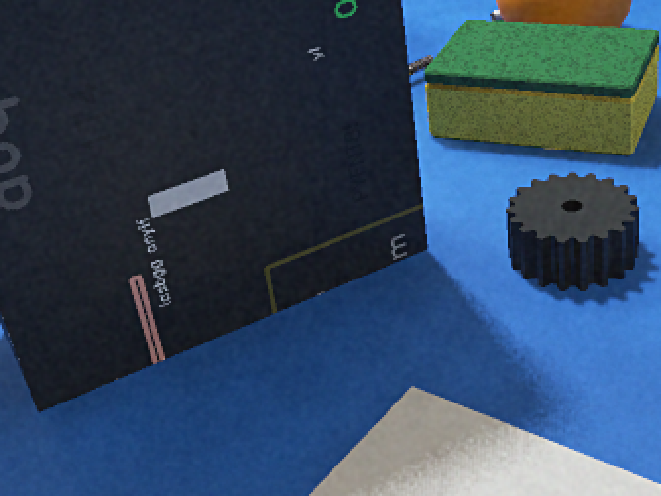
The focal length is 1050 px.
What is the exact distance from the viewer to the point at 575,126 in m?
0.450

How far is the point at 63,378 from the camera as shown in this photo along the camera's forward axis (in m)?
0.360

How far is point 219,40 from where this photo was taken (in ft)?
1.083

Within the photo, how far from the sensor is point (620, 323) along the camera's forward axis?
358mm

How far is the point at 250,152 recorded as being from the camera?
35.4 centimetres

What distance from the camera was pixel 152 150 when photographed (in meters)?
0.337

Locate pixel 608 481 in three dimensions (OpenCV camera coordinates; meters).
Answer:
(0.079, 0.067, 0.298)

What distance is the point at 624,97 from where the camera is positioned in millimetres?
432

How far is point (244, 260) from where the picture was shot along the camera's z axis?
1.222 feet

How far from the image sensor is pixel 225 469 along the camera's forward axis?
0.328m

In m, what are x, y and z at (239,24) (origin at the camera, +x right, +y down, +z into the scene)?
(-0.029, -0.070, 0.331)
